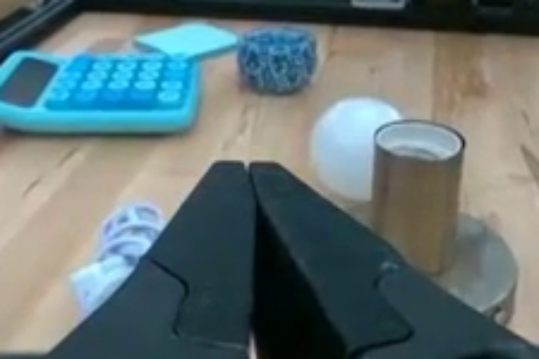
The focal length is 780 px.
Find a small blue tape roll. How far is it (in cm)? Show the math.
Pixel: (279, 58)
Opposite edges: (238, 62), (315, 62)
Apparent size = 315 - 238 = 77 px
Physical size ≈ 5.7 cm
Depth = focal length · physical size / apparent size = 780 · 5.7 / 77 = 57.7 cm
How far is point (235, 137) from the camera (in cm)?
52.4
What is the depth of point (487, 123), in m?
0.527
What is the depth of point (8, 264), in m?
0.402
